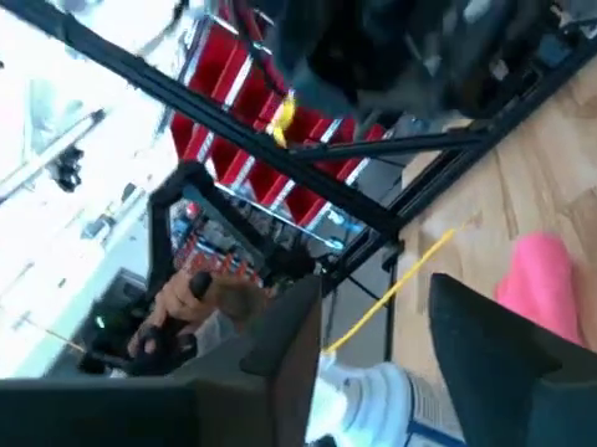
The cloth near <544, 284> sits 28.1 cm from the gripper's fingertips.
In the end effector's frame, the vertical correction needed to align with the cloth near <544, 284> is 11.1 cm down.
